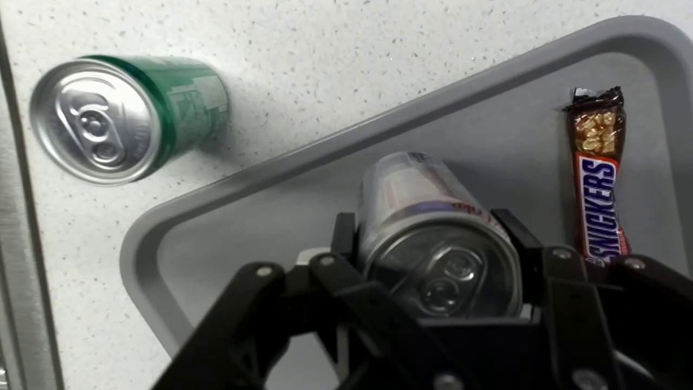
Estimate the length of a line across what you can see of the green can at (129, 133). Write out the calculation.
Actual span ~ 5.4 cm
Edge pixels: (129, 56), (129, 182)
Span in the image = 182 - 56 = 126 px
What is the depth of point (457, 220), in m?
0.131
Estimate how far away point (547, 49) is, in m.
0.245
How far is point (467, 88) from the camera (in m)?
0.252
